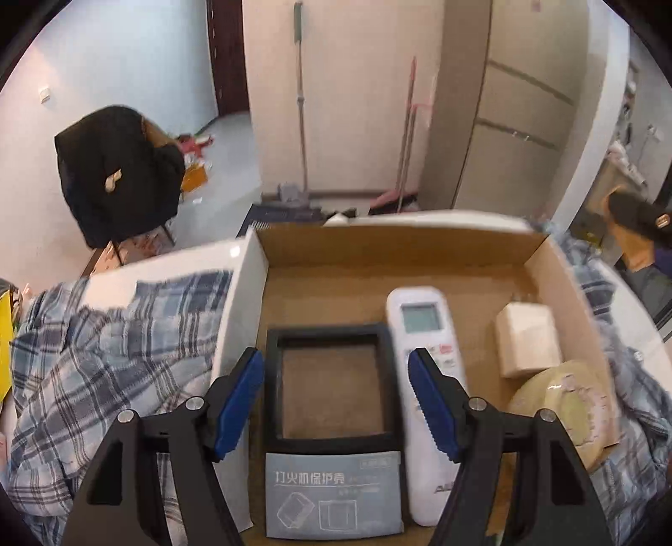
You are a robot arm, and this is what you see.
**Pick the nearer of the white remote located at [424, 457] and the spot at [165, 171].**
The white remote located at [424, 457] sits closer.

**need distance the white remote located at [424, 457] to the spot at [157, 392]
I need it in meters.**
Around 0.165 m, point to point.

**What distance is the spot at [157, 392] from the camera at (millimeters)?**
Close to 128 mm.

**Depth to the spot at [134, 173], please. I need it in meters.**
Somewhere near 0.803 m.

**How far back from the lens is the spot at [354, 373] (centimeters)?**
About 14.3 cm.

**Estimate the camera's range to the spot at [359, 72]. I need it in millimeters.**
Approximately 979 mm.

